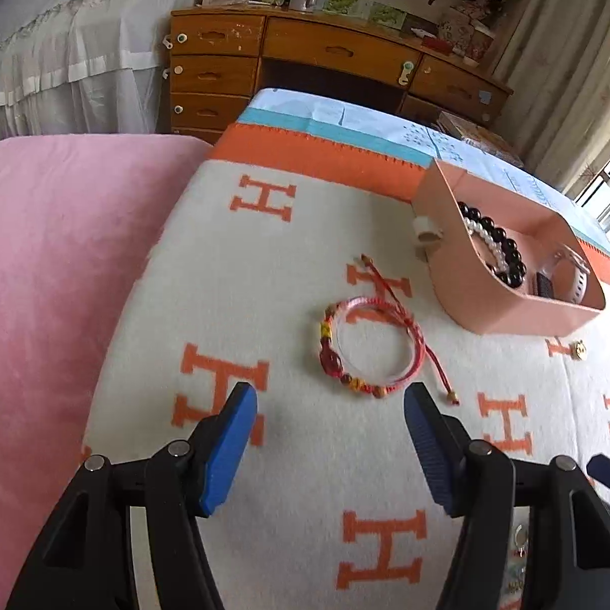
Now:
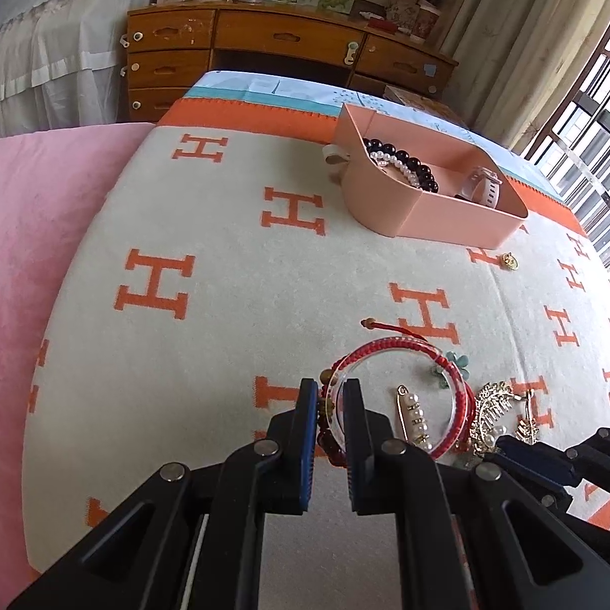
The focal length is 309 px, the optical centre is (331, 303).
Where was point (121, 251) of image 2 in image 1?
[173, 344]
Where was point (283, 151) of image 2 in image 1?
[362, 211]
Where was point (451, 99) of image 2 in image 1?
[504, 128]
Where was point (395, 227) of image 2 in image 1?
[486, 326]
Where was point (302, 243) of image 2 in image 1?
[391, 346]
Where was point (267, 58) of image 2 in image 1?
[318, 72]
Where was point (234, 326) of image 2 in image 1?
[319, 455]
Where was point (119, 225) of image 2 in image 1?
[166, 304]
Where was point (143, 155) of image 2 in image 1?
[192, 200]
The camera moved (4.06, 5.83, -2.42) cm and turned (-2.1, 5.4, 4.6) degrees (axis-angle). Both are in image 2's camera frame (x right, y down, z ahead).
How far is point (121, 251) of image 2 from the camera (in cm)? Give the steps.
Match in image 1: (173, 344)
Lens distortion: too large to triangulate
Estimated depth ≈ 16.7 cm
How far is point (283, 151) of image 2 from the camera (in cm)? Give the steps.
Match in image 1: (362, 211)
Lens distortion: too large to triangulate
Estimated depth ≈ 26.2 cm
